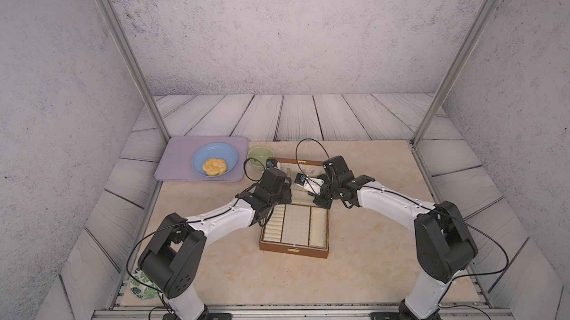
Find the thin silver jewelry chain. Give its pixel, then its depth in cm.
(225, 249), 90.3 cm
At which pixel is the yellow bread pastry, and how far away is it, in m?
(213, 166), 1.096 m
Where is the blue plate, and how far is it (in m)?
(212, 149), 1.190 m
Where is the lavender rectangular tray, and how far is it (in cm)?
(182, 149), 120.5 cm
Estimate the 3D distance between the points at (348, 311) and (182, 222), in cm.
57.8
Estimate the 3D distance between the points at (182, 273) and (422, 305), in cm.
54.1
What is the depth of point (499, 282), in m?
0.814
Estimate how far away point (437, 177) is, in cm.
111.7
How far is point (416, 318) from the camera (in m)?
0.633
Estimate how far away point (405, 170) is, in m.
1.127
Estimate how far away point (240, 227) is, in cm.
61.9
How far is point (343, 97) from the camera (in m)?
1.089
